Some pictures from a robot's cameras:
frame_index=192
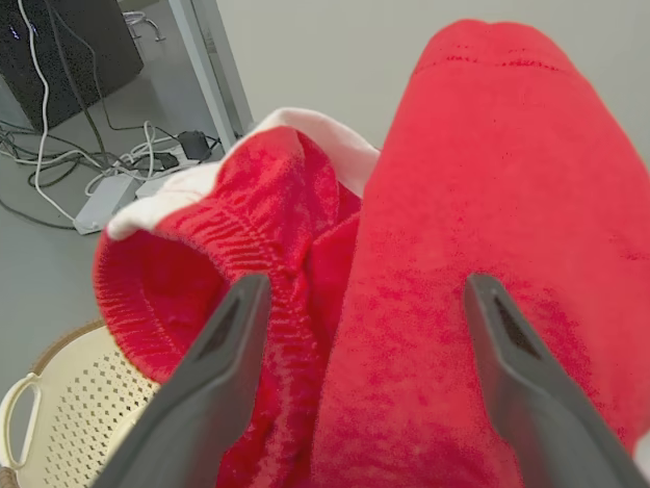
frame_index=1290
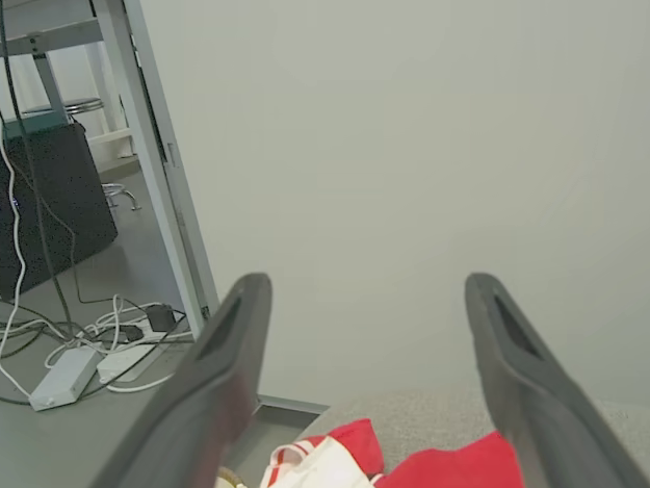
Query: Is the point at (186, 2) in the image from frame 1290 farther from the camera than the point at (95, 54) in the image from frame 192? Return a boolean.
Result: False
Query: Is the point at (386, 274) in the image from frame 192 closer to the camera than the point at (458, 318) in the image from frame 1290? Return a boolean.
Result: True
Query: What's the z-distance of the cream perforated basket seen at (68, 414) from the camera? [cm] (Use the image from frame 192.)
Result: 64 cm
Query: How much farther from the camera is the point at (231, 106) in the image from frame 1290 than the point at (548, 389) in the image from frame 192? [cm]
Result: 60 cm
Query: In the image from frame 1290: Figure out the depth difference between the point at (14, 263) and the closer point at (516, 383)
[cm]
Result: 153 cm
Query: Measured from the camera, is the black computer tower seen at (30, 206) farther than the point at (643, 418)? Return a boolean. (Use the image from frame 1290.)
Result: True
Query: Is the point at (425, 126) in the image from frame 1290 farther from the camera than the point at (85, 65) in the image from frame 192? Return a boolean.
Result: False
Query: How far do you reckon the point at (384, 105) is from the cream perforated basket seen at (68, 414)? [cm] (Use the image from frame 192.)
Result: 54 cm
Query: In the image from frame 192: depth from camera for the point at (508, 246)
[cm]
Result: 11 cm
